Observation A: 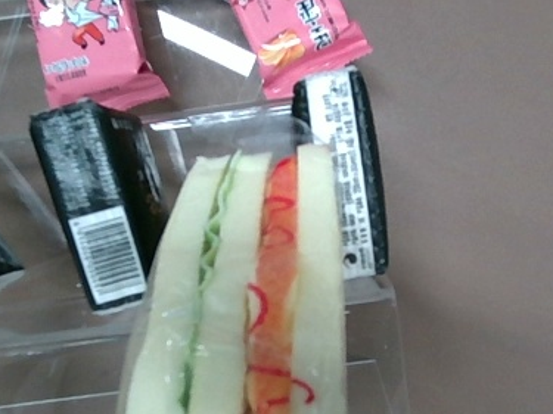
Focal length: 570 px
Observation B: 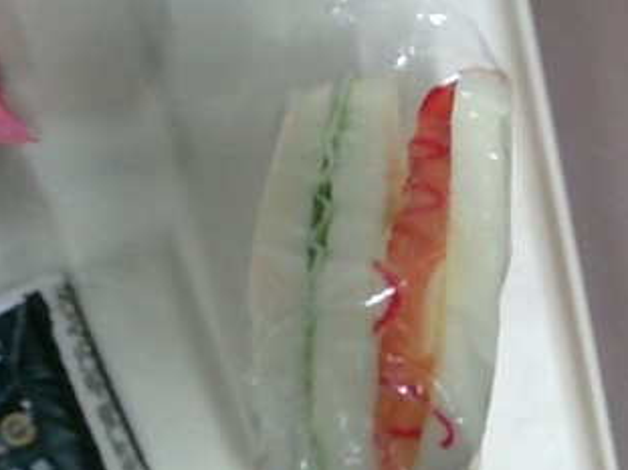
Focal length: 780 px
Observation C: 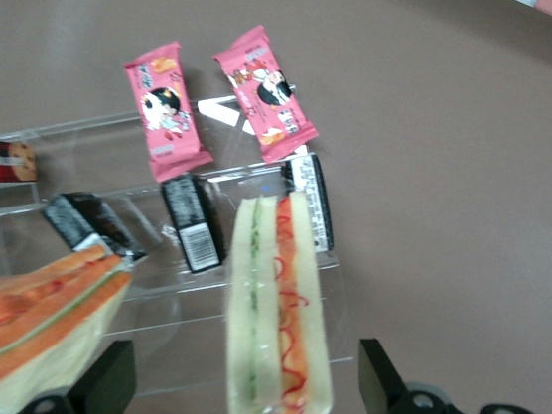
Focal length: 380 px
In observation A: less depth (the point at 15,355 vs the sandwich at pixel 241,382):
the sandwich at pixel 241,382
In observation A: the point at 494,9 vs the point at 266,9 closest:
the point at 266,9
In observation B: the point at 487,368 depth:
0.143m
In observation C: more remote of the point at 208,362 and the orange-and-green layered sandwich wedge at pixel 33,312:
the point at 208,362
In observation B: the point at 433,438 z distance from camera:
0.133m
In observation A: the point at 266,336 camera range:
0.142m
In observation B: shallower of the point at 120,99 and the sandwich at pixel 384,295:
the sandwich at pixel 384,295
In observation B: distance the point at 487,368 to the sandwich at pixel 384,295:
0.023m
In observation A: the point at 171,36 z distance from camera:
0.346m
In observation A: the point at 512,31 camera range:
0.335m
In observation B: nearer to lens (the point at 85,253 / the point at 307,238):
the point at 307,238
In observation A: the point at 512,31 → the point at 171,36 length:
0.203m
